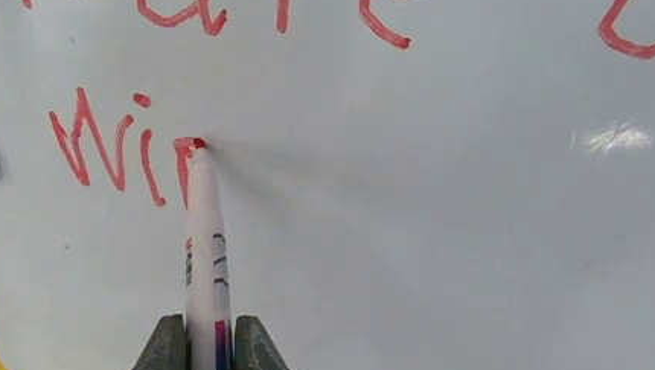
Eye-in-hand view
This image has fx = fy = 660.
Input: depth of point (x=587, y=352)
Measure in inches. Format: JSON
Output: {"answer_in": 8.4}
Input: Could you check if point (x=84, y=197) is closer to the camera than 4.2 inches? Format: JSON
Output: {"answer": false}
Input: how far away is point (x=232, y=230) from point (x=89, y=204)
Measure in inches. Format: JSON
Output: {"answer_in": 2.0}
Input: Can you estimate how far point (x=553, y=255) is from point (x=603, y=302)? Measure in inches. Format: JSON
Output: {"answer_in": 0.9}
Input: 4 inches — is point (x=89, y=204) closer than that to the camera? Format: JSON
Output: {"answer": false}
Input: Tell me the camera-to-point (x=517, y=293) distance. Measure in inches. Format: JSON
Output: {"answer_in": 8.1}
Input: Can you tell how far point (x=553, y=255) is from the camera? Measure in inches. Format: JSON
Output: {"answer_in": 7.7}
